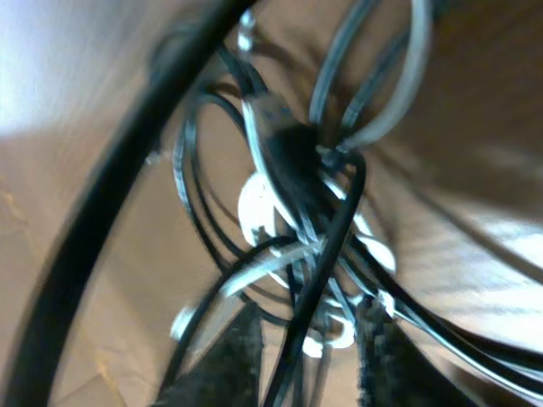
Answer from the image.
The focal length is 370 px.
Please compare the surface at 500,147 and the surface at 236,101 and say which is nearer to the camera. the surface at 500,147
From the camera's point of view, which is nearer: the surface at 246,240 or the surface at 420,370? the surface at 420,370
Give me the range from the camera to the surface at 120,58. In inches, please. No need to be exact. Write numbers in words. nine inches
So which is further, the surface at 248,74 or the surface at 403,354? the surface at 248,74
